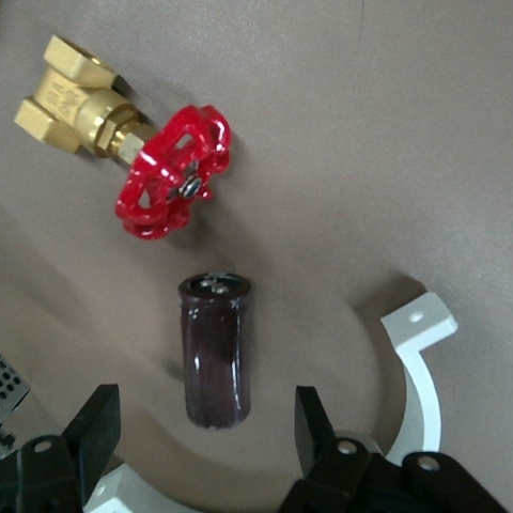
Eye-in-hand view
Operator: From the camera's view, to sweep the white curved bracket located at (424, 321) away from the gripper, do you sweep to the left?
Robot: No
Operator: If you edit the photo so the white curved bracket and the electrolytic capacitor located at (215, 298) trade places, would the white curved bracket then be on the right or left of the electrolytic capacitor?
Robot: Left
